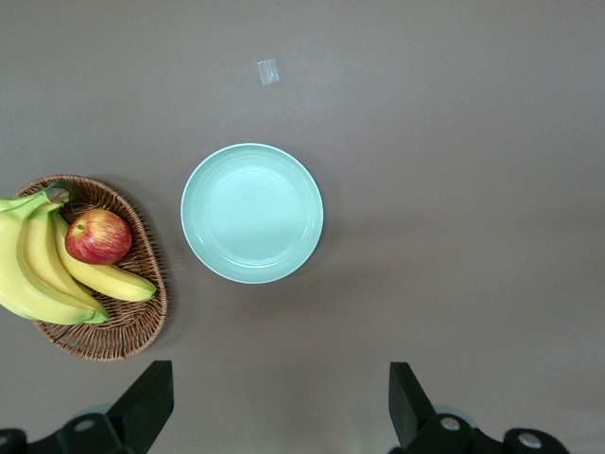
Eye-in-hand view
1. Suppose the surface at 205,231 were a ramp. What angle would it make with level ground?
27 degrees
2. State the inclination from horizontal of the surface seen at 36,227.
50 degrees
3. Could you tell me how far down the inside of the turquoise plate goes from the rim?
0.8 in
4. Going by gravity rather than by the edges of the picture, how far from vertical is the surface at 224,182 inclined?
86 degrees
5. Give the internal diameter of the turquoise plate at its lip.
7.3 in
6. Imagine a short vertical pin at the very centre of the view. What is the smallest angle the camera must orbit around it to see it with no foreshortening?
78 degrees
